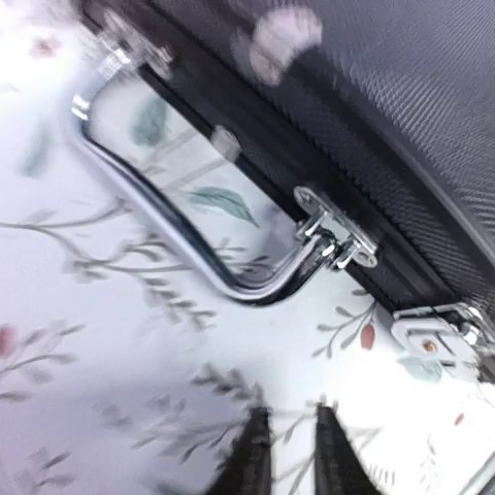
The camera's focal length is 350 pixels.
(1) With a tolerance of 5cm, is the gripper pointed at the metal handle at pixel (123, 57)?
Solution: No.
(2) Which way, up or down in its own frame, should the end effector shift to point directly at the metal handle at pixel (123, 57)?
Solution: Up.
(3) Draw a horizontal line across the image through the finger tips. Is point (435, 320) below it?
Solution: No.
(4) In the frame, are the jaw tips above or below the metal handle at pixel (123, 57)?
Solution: Below.
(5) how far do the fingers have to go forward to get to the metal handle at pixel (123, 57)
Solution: 5.4cm forward.
